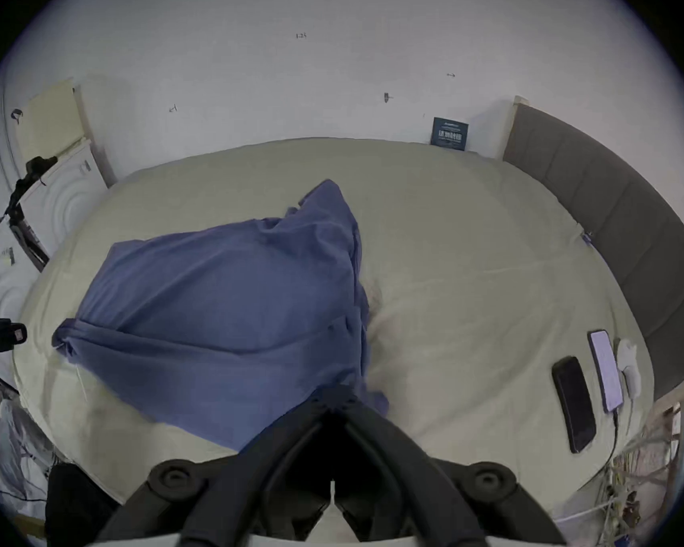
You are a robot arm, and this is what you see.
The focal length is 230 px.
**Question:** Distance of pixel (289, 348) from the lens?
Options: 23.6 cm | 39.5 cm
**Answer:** 23.6 cm

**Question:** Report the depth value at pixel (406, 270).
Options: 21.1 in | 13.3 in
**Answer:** 13.3 in

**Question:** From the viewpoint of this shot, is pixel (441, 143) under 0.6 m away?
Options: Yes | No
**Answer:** No

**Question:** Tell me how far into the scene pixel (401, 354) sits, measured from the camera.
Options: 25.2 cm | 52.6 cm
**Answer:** 25.2 cm

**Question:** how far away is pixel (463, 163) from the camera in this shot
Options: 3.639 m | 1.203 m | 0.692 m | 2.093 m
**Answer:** 0.692 m

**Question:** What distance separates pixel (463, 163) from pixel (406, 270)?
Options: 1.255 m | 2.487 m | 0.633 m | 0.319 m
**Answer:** 0.633 m

